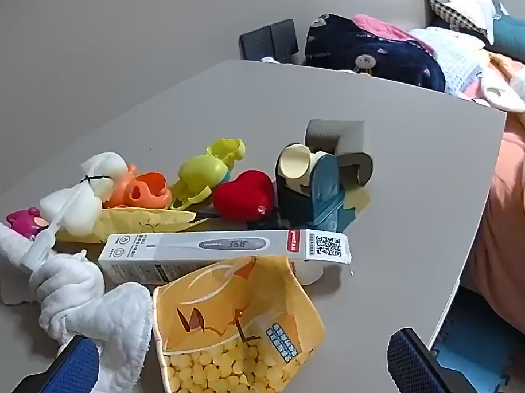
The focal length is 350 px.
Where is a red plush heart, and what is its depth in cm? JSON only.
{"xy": [243, 199], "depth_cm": 25.7}
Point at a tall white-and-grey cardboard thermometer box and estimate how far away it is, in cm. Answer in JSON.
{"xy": [144, 258], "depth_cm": 22.3}
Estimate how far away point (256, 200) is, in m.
0.254
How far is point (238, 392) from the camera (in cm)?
14.9
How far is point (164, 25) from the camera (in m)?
0.487
